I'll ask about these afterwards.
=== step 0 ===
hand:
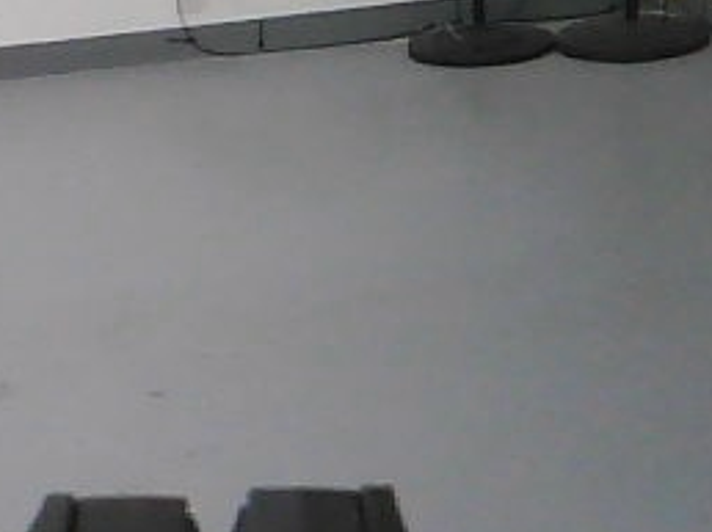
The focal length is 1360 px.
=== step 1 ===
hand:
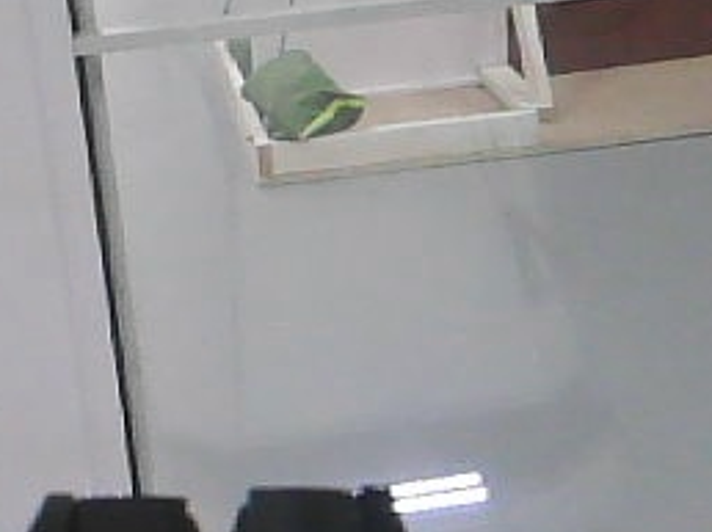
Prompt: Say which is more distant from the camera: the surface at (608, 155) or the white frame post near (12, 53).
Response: surface at (608, 155)

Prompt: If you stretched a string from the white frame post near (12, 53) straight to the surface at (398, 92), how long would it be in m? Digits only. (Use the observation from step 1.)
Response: 0.19

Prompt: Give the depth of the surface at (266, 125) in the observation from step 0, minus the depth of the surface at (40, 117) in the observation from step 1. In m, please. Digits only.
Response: 2.58

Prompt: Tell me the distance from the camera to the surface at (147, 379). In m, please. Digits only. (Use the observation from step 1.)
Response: 0.71

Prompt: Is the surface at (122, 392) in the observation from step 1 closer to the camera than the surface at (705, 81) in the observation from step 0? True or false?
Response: True

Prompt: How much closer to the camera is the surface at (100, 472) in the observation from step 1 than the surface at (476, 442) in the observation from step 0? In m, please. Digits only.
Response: 1.17

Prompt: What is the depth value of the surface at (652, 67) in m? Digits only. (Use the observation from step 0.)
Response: 3.43

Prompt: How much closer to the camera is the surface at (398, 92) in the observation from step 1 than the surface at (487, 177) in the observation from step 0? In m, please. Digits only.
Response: 2.12

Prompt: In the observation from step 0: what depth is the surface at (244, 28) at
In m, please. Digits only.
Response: 3.79

